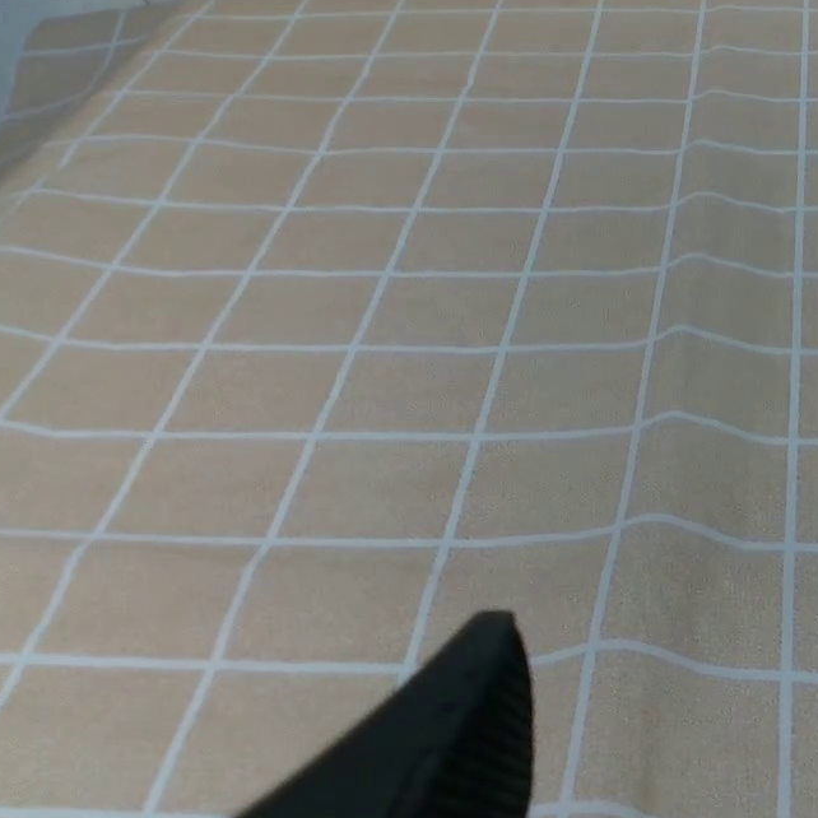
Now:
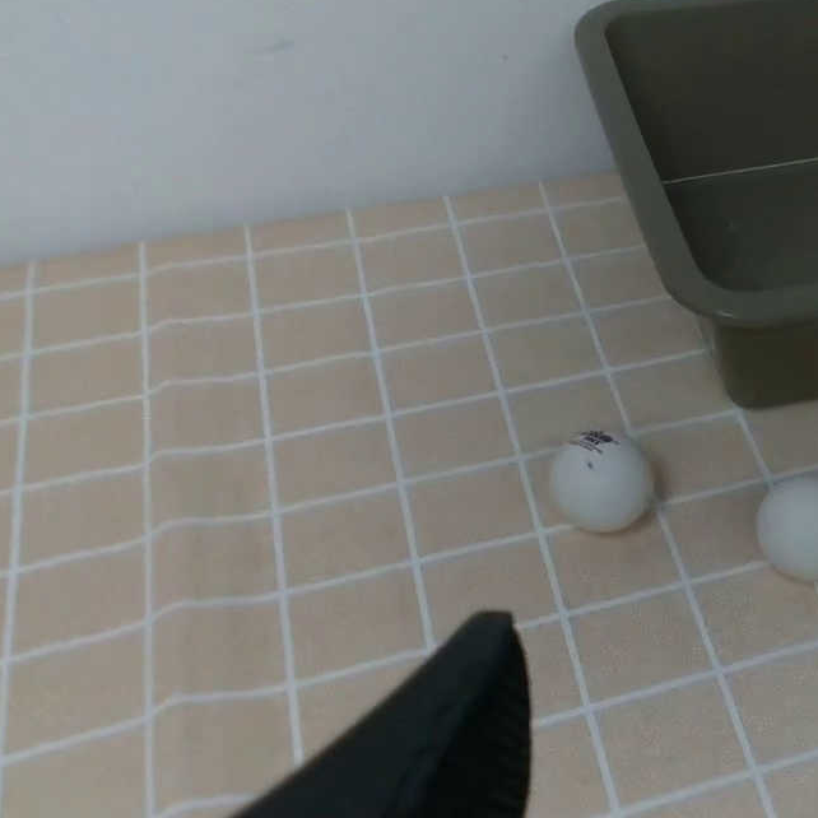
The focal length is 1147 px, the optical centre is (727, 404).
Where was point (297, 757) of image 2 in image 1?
[793, 413]
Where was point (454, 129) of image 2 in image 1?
out of view
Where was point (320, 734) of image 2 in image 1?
out of view
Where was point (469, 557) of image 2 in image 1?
out of view
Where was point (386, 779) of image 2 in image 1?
on the gripper
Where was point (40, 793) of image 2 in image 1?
[535, 382]
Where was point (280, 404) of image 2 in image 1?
out of view
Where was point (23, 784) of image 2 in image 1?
[521, 372]
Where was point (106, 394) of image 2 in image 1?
[653, 93]
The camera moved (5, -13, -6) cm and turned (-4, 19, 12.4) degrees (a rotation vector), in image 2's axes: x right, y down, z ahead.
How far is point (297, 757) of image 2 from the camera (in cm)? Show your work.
Match in image 1: (793, 413)
Lens distortion: small
With the camera's turn undone = (793, 413) rotated by (4, -19, -12.4) degrees = (399, 359)
Shift in y = 359 - 757 = -398 px
Pixels from centre = 359 - 404 = -45 px
Depth = (focal length × move down - pixels from centre × move ahead) / shift = (1147 × (-13) - (-45) × (-6)) / (-398) = (-14911 - 270) / (-398) = -15181 / (-398) = 38.1 cm
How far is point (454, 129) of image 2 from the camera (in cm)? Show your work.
Match in image 1: out of view, so can't triangulate
Depth by eye ≈ 57.7 cm
